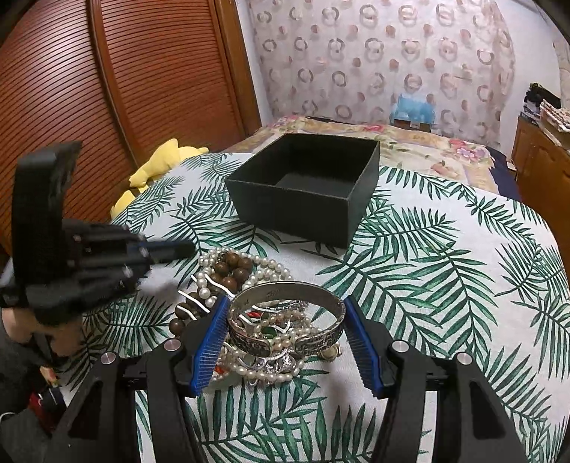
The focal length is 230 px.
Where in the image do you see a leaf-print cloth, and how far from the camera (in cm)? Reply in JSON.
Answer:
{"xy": [438, 271], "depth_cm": 16.5}

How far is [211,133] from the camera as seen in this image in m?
1.146

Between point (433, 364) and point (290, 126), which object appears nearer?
point (433, 364)

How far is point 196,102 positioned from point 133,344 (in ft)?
3.859

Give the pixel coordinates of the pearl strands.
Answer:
(265, 369)

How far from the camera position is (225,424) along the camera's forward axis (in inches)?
4.29

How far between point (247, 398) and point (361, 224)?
187 mm

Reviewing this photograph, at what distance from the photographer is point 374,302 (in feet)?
0.525

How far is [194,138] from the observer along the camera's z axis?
1.056 meters

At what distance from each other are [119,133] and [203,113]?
472 millimetres

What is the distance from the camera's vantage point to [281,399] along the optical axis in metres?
0.120

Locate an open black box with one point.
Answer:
(306, 189)

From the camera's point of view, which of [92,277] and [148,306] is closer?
[92,277]

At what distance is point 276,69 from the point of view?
181.8 centimetres

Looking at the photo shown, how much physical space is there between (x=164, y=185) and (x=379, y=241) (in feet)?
1.257

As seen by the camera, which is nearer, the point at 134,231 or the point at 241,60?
the point at 134,231

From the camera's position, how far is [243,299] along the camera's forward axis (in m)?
0.119

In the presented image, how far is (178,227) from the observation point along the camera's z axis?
0.919 ft

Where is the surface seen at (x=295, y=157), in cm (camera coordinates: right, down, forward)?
(1.4, -10.2, 30.5)

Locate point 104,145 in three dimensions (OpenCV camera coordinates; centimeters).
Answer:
(-72.6, -35.9, 67.6)

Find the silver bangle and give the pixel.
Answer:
(288, 316)
